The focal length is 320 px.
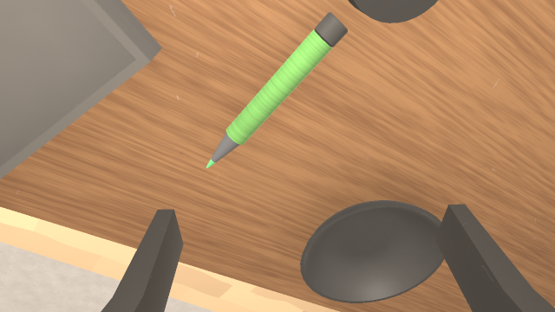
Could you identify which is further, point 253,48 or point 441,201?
point 441,201

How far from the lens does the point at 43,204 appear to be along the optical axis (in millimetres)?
247

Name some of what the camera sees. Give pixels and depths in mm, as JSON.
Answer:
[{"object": "bowl", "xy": [372, 252], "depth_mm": 298}, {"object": "marker", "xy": [282, 84], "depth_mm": 191}]

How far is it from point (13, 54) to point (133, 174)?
0.100 m

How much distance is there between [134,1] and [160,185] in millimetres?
127

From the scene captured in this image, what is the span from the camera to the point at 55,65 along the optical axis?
0.188 m

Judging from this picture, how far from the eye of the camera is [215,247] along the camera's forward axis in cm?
28.6

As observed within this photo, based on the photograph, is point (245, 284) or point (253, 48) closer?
point (253, 48)

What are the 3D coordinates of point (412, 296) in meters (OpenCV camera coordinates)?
(0.146, 0.153, 0.349)

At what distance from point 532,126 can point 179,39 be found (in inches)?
10.03

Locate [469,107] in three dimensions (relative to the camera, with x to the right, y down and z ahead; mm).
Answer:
(134, -34, 225)

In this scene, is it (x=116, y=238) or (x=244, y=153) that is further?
(x=116, y=238)

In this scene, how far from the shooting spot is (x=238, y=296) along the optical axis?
0.333m

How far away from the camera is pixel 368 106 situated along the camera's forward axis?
0.219 metres

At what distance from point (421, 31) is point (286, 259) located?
21.7 cm

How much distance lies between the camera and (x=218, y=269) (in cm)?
30.3

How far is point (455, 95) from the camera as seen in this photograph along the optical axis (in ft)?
0.719

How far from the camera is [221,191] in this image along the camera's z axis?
251 mm
